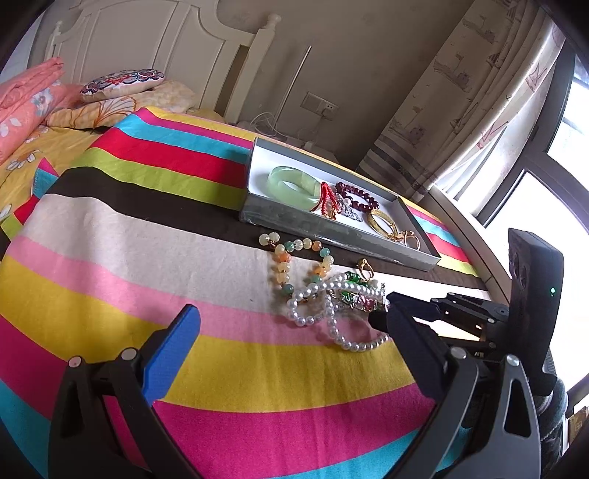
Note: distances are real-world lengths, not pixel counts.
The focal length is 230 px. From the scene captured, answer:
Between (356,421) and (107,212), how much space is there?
9.87 inches

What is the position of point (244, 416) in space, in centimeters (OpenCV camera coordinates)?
(-2.7, 9.7, 9.7)

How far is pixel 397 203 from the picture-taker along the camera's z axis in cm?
40.5

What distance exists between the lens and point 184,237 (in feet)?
0.556

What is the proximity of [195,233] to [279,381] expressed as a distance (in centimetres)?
13.1

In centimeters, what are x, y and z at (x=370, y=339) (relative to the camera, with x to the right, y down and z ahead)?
(6.6, 8.2, 17.4)

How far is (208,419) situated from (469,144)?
0.843 meters

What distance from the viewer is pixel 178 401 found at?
8.7 centimetres

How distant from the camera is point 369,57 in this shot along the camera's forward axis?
77.9 centimetres

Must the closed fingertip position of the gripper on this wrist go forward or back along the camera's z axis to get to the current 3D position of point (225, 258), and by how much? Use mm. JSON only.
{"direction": "forward", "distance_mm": 44}

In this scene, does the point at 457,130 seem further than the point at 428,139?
No

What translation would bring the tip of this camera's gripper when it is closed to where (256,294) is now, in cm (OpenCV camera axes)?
(-2.7, 0.3, 3.2)

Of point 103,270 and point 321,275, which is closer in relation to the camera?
point 103,270

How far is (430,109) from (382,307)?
0.903 m

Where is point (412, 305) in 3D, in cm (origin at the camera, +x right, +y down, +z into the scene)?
(11.5, 6.0, 19.1)

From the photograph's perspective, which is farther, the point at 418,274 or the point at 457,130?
the point at 457,130

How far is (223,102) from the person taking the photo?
886mm

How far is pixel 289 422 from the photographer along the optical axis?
0.103 metres

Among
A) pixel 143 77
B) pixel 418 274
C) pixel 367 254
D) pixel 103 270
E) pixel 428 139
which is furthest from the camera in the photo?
pixel 428 139

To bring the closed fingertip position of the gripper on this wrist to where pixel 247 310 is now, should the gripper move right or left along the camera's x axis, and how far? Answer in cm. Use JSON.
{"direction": "left", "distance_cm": 3.1}

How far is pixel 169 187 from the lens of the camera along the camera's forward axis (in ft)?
0.667

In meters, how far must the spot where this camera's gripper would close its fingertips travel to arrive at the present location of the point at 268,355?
0.040

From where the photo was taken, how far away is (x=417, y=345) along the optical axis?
7.9 centimetres

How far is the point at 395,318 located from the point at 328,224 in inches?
5.18

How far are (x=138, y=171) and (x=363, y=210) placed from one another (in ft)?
1.033

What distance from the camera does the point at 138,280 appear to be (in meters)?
0.125

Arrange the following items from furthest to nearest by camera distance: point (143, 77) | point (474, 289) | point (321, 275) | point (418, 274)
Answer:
point (143, 77) → point (474, 289) → point (418, 274) → point (321, 275)
